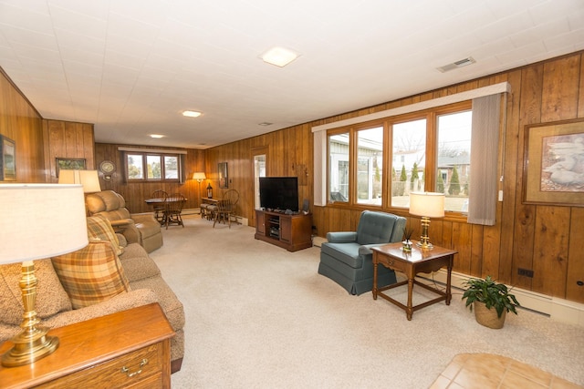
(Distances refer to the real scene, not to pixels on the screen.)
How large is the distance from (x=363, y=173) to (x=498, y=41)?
2.46m

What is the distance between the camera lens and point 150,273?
2.42 meters

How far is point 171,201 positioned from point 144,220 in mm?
2292

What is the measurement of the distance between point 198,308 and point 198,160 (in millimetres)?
7931

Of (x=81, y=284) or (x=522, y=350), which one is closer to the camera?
(x=81, y=284)

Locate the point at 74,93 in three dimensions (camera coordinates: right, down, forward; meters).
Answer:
(-2.88, -1.34, 3.43)

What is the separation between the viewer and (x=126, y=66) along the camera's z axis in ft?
8.50

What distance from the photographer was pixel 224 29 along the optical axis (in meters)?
1.97

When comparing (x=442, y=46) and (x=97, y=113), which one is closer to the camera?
(x=442, y=46)

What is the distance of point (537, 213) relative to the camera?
8.59 ft

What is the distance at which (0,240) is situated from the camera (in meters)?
0.85

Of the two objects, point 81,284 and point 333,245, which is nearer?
point 81,284

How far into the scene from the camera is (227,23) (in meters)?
1.90

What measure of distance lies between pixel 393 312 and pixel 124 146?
9.19 metres

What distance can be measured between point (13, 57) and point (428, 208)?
13.9 ft

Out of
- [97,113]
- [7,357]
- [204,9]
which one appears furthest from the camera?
[97,113]

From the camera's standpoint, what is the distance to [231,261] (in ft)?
13.9

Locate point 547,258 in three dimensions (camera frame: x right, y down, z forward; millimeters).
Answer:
(2529, 633, 2576)

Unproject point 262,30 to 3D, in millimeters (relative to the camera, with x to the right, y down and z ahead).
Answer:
(-227, -1257, 1988)

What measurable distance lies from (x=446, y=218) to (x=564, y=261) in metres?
1.07

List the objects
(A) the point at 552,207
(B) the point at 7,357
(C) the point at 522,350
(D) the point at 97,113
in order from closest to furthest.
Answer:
1. (B) the point at 7,357
2. (C) the point at 522,350
3. (A) the point at 552,207
4. (D) the point at 97,113

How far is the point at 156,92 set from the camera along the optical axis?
3.40 metres

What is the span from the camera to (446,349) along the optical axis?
2.08 meters
